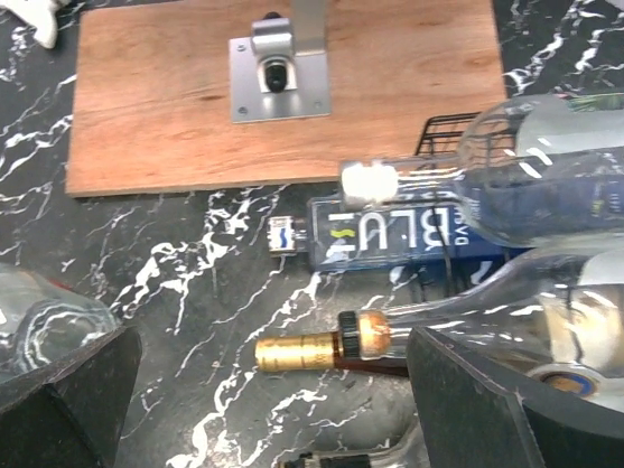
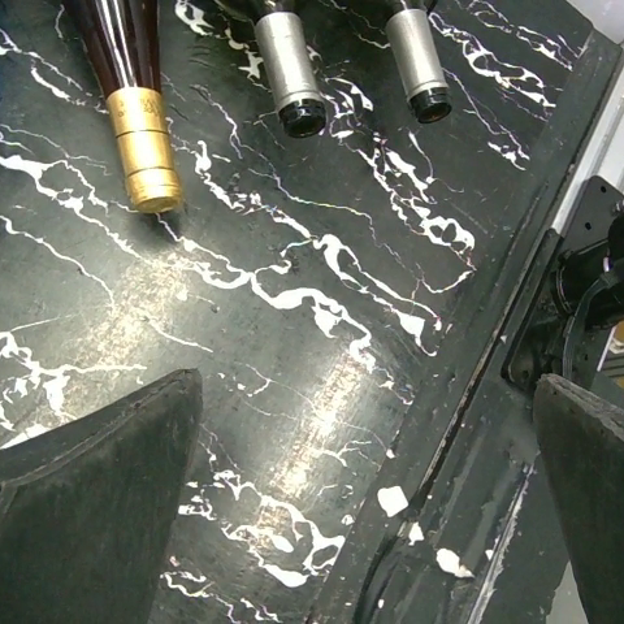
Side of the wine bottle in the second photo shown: left.
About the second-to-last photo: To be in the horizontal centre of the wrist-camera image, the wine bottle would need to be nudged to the left.
